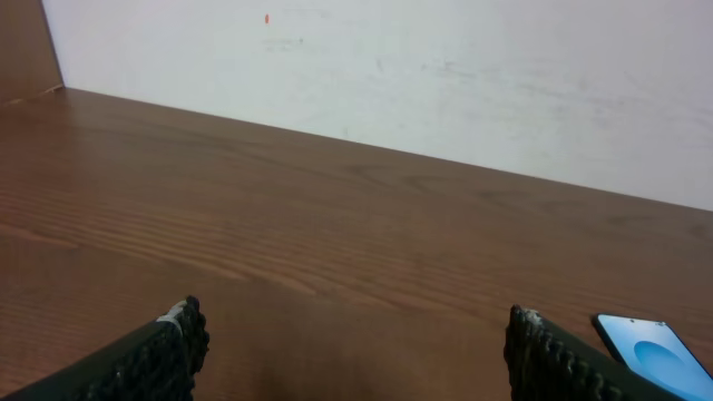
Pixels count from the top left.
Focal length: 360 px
the white wall located at (446,67) camera depth (m):
0.543
pixel (199,227) distance from viewpoint (m):
0.369
nearer the camera, pixel (450,262) or pixel (320,152):
pixel (450,262)
3D dist the white wall located at (446,67) to pixel (217,111) (m):
0.383
depth to pixel (217,111) (m):
0.616
pixel (241,21) camera range (m):
0.541
camera-to-pixel (347,377) distance (m):
0.258
pixel (87,223) depth from viewpoint (m):
0.347
